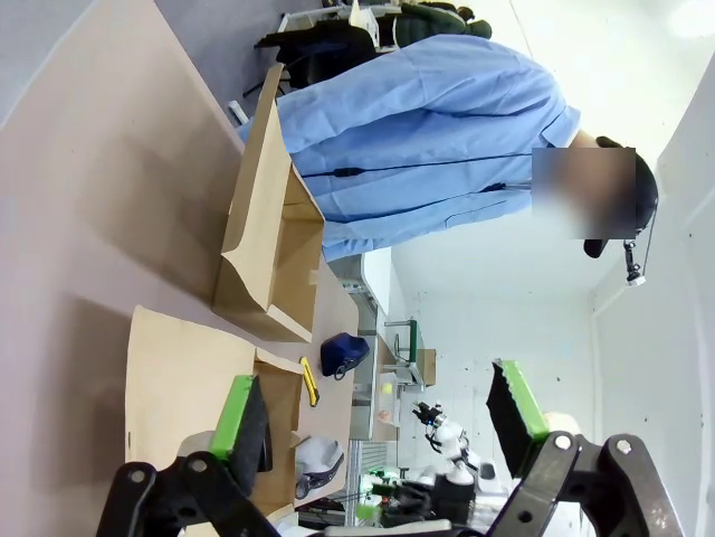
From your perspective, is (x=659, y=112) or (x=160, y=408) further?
(x=659, y=112)

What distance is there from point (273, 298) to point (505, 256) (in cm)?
299.8

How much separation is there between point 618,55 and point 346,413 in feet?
9.164

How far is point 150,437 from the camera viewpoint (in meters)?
0.297

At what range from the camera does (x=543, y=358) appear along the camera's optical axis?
331.7cm

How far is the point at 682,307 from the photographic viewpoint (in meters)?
2.031

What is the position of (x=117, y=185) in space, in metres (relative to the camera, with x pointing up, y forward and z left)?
(0.093, 0.364, 0.249)

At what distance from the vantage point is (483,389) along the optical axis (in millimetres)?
3325

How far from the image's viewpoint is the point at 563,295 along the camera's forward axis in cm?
354.8

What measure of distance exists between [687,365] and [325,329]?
7.599 feet

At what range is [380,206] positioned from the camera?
87.6 centimetres

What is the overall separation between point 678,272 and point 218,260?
9.291 ft

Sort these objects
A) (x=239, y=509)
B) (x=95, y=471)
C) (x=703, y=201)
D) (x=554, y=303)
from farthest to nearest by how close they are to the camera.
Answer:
1. (x=554, y=303)
2. (x=703, y=201)
3. (x=95, y=471)
4. (x=239, y=509)

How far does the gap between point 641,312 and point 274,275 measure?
295.4 cm

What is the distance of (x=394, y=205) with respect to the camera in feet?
2.856

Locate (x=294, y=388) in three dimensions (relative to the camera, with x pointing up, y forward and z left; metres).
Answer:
(-0.186, 0.637, 0.103)

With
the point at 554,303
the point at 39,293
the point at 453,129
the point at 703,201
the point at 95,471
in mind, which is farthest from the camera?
the point at 554,303

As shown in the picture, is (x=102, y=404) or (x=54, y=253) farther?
(x=102, y=404)

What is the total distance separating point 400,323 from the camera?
222.7 centimetres

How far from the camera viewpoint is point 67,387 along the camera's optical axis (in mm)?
291

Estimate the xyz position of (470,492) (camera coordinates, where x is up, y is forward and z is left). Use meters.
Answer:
(-0.321, 0.522, -0.167)

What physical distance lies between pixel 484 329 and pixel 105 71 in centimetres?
363.5

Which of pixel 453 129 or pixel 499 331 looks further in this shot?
pixel 499 331
